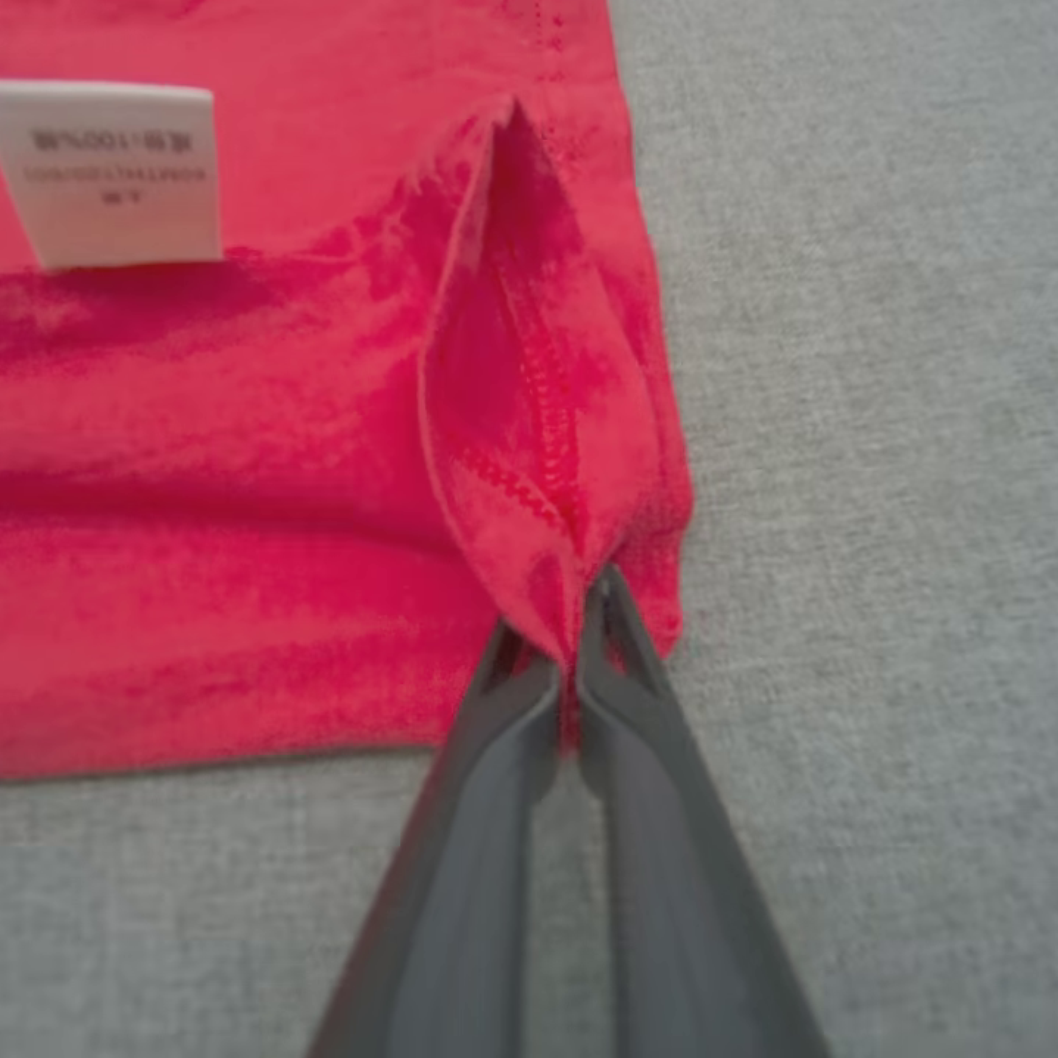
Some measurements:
What's the distance to the small white care label from the camera position?
[A] 11.7cm [B] 17.4cm
=> A
width check, the small white care label vs 2cm: is it wider
[A] No [B] Yes
=> B
Where along the depth axis is the garment near (80,518), counting from the camera?
[A] 36.3cm [B] 63.6cm [C] 20.7cm [D] 11.8cm
=> D
